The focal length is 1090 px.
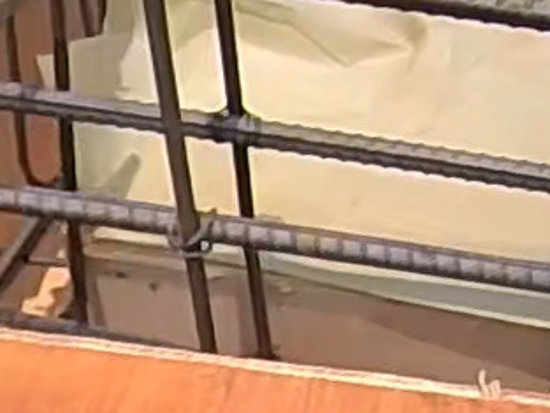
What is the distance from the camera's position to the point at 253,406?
374mm

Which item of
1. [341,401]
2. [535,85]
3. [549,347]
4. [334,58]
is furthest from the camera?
[334,58]

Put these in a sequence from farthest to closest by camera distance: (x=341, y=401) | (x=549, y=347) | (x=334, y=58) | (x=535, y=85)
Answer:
(x=334, y=58) → (x=535, y=85) → (x=549, y=347) → (x=341, y=401)

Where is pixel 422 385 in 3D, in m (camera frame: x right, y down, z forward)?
(0.052, 0.063, 0.381)

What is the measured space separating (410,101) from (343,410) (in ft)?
0.926

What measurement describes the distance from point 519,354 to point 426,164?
0.125m

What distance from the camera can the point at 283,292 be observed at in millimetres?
539

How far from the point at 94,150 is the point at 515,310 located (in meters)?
0.229

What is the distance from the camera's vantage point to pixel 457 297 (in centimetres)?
50.9

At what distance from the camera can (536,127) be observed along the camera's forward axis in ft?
1.862

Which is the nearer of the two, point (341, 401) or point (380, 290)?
point (341, 401)

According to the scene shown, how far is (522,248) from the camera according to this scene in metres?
0.532

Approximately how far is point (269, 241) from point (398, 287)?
0.443 feet

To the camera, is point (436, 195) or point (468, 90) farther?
point (468, 90)

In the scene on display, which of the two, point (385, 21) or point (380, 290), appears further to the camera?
point (385, 21)

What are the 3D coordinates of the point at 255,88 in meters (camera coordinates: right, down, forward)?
(-0.010, -0.068, 0.647)

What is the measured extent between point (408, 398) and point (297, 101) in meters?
0.295

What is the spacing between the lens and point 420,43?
637mm

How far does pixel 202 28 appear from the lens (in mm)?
666

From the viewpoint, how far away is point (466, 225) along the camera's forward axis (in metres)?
0.546

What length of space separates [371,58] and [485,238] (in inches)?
5.97

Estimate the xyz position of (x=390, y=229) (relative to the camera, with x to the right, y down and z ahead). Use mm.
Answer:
(60, 12, 563)

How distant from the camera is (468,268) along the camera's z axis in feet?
1.284
